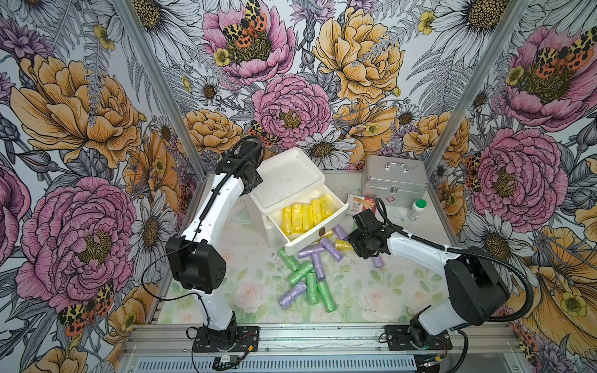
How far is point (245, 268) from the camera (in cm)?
91.0
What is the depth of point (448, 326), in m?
0.563
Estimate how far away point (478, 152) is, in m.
0.916
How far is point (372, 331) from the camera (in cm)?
78.6
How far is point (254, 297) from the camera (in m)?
0.843
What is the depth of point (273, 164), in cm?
90.7
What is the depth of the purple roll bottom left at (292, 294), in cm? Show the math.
Edges: (281, 306), (304, 283)
Actual span ≈ 10.7 cm
Apparent span = √((304 - 281)² + (306 - 283)²) = 33 px
Focal length ≈ 240 px
Distance from the camera = focal length × actual span / apparent span = 240 × 10.7 / 33 = 77.8 cm
